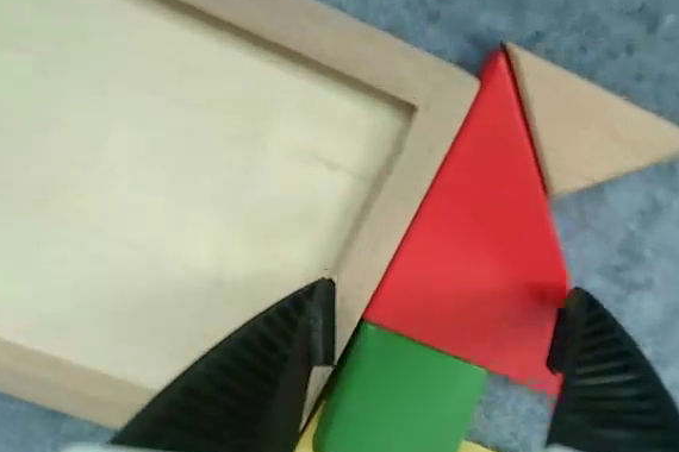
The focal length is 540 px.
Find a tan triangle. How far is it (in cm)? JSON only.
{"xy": [583, 127], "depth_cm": 11.5}
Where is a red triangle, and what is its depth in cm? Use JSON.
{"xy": [481, 236], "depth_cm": 12.4}
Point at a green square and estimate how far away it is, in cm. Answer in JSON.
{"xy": [398, 390], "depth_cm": 13.5}
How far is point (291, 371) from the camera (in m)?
0.10
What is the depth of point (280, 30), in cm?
10.8
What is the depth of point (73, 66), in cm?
11.7
